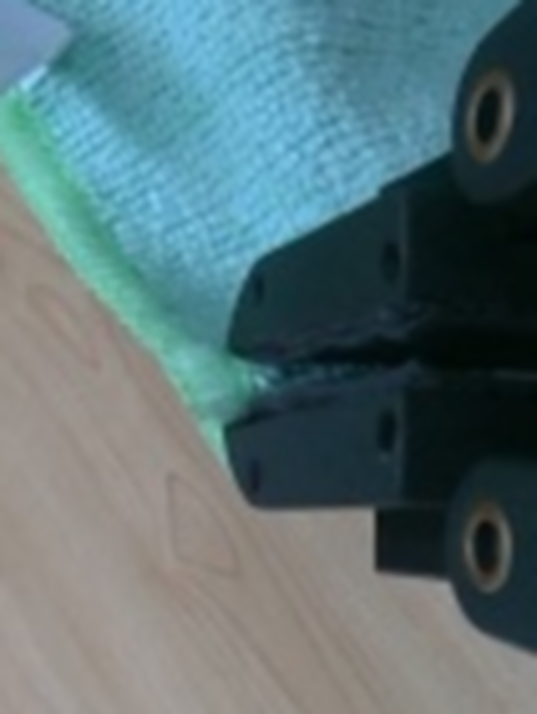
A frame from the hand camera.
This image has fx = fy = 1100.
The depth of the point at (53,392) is 288 mm.
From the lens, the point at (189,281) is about 108 mm away.
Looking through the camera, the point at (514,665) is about 196 mm away.
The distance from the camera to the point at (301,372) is 103 mm.
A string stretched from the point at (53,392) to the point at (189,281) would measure 187 mm.
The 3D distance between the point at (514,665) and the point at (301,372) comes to 116 mm.
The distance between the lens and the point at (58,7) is 122 mm.
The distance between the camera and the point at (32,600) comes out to 284 mm.
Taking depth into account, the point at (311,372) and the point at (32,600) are 203 mm apart.
